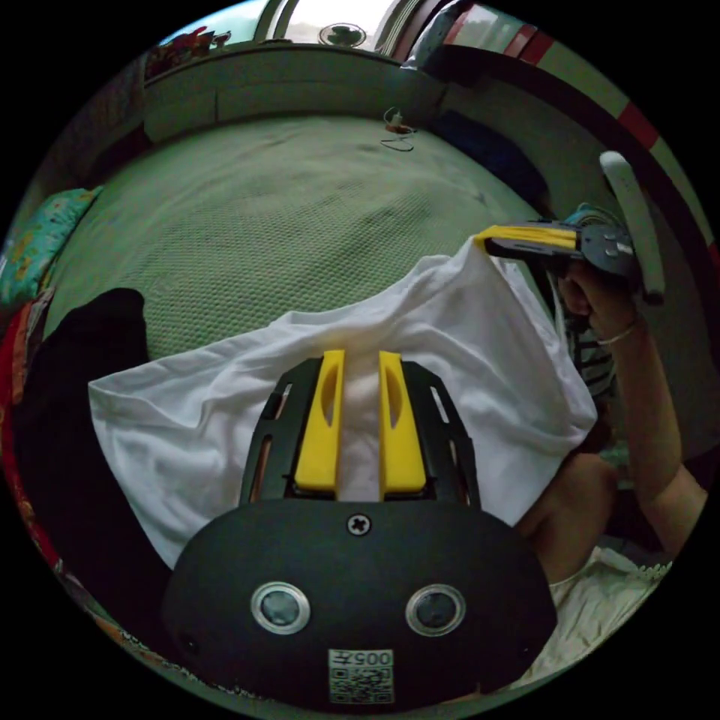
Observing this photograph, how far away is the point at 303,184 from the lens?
322 mm

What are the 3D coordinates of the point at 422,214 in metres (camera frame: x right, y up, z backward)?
(0.123, 0.316, -0.367)

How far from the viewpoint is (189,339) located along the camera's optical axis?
190mm

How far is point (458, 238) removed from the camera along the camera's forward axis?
0.37 meters

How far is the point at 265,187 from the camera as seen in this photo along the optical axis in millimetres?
297

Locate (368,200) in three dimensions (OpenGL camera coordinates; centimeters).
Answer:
(0.9, 32.2, -33.8)

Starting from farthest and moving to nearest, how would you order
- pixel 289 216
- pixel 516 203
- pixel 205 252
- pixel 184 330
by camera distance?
pixel 516 203
pixel 289 216
pixel 205 252
pixel 184 330

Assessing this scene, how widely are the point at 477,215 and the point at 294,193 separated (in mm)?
470

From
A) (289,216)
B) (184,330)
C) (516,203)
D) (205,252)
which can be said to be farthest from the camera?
(516,203)

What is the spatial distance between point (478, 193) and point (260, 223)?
0.72 m

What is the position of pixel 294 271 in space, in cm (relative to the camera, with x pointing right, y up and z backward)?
(-9.1, 12.1, -24.9)

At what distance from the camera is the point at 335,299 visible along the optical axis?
0.26 metres

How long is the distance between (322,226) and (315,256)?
70mm

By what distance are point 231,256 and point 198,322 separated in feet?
0.34

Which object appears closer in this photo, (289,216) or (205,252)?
(205,252)

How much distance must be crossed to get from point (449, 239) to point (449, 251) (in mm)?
43

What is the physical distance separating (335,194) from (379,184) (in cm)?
13.7

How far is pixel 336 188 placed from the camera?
0.34 meters

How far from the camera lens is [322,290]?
0.25 m

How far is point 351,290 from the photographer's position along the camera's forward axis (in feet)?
0.88

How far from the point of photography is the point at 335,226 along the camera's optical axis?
0.961ft
